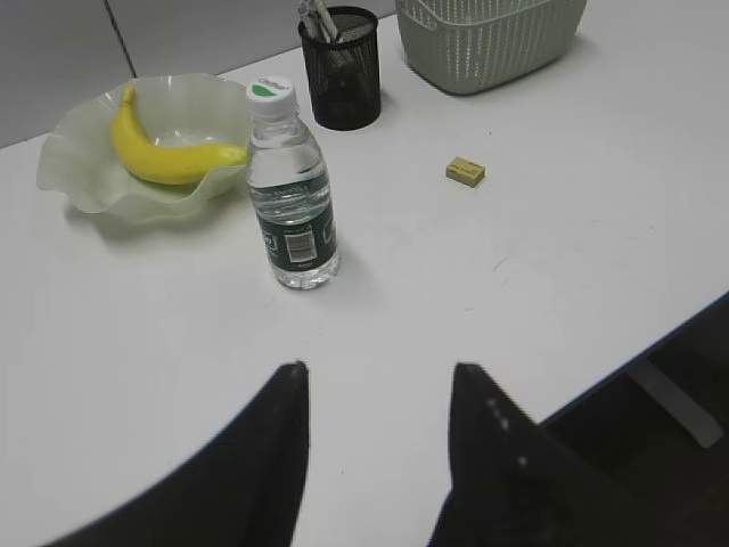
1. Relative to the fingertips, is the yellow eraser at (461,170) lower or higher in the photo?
higher
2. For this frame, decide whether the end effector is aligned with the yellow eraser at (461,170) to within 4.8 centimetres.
no
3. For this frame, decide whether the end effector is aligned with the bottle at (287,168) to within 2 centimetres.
no
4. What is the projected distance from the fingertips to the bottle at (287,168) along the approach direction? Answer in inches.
10.2
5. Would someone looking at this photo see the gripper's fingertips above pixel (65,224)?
no
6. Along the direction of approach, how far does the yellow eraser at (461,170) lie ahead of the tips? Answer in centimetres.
42.0
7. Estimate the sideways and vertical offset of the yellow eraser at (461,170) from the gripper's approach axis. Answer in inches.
right: 3.4 and down: 1.6
